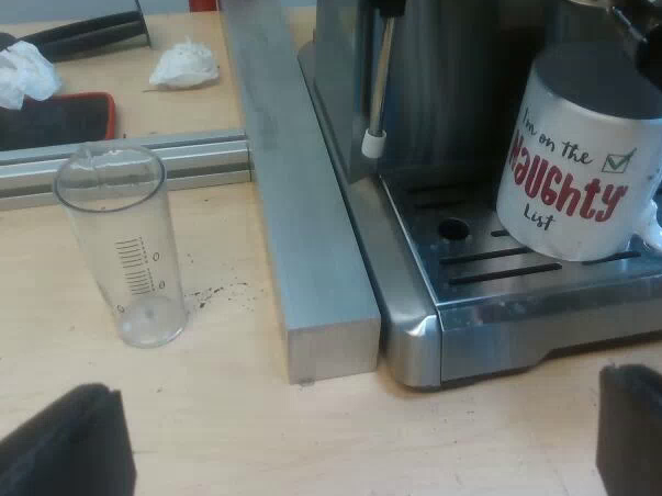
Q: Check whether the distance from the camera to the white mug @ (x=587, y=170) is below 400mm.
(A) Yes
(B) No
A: (A)
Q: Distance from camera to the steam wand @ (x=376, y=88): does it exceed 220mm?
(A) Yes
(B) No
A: (A)
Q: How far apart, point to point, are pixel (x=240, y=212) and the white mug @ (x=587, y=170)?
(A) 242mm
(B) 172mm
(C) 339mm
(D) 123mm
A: (A)
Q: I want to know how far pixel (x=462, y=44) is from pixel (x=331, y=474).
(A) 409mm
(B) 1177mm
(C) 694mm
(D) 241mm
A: (D)
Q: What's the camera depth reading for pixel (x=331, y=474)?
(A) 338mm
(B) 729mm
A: (A)
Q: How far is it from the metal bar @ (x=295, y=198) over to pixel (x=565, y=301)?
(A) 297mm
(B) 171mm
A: (B)
